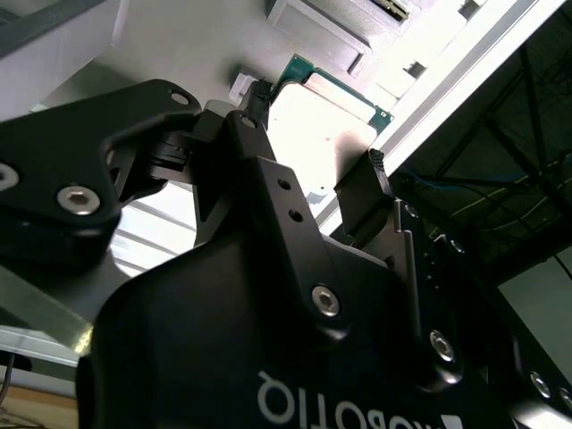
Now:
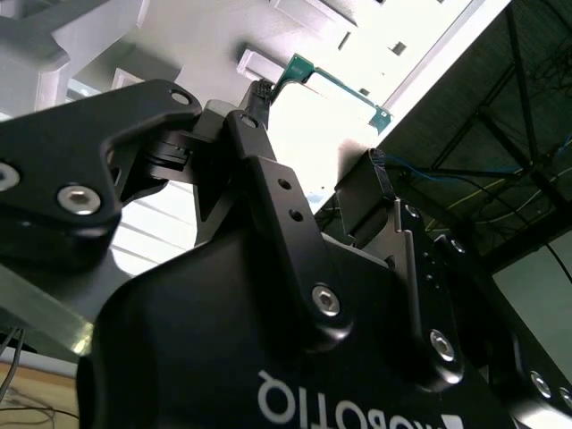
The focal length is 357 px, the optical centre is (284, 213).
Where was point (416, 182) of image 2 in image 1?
[420, 190]
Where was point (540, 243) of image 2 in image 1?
[547, 253]
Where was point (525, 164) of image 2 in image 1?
[531, 173]
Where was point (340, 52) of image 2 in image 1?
[350, 76]
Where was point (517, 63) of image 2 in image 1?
[526, 69]
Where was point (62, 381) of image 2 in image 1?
[53, 399]
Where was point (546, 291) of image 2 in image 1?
[554, 304]
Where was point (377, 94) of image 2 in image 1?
hidden
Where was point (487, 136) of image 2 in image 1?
[493, 143]
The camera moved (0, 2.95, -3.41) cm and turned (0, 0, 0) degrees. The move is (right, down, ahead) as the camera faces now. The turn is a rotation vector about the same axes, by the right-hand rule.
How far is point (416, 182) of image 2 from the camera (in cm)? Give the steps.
In image 1: (420, 190)
Lens distortion: small
Without the rotation = (420, 190) rotated by (0, 0, 0) degrees = (420, 190)
Disparity in y = 190 - 182 = 8 px, too small to triangulate
Depth by eye ≈ 133.3 cm
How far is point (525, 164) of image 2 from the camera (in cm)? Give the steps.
In image 1: (531, 173)
Lens distortion: small
Without the rotation = (531, 173) rotated by (0, 0, 0) degrees = (531, 173)
Disparity in y = 173 - 164 = 9 px, too small to triangulate
Depth by eye ≈ 96.4 cm
